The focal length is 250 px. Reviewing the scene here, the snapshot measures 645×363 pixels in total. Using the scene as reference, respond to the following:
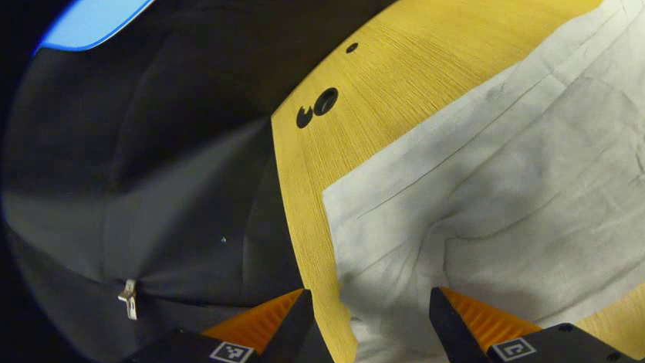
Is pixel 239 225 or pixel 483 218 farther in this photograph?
pixel 239 225

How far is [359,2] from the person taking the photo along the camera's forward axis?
0.34 m

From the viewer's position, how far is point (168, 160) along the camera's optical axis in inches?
17.35

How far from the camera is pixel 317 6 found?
1.070 ft

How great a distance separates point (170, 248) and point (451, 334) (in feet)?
1.82

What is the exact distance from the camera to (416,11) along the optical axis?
29.9 centimetres

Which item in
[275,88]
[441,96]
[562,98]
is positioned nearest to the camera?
[562,98]

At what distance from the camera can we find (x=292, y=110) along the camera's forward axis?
0.46 metres

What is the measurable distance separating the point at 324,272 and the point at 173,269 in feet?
1.35

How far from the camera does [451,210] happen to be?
179 mm

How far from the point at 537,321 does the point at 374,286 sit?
0.15m

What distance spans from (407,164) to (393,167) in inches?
0.69

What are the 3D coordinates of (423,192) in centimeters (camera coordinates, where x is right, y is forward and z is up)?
(8.9, 20.6, -1.1)

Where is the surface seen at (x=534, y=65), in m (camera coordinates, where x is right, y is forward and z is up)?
(0.184, 0.137, 0.124)

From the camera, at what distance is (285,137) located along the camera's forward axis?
17.41 inches

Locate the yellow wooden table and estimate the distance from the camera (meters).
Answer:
(430, 48), 0.255 meters

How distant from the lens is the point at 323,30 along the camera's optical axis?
1.251 feet

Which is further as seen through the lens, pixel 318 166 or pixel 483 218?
pixel 318 166
